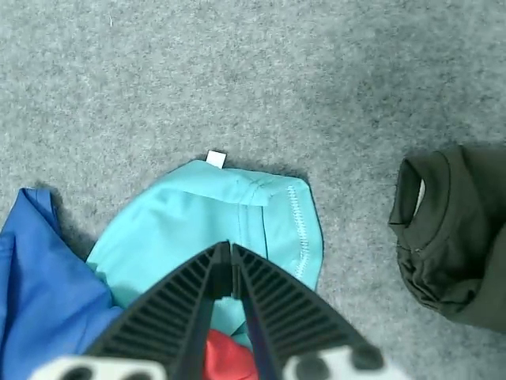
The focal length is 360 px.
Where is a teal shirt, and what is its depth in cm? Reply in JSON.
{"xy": [229, 218], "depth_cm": 24.4}
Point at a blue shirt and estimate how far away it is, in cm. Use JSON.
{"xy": [40, 285], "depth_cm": 25.2}
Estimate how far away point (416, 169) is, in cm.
22.6
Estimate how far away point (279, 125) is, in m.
0.24
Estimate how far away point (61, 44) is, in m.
0.26
